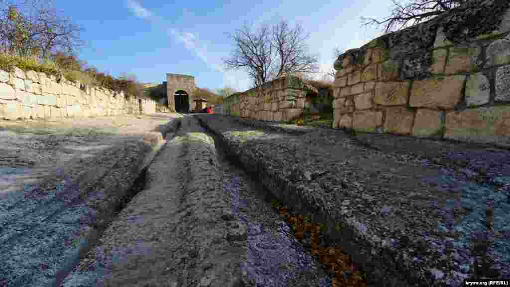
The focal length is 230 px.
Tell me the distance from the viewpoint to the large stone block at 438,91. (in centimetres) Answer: 392.7
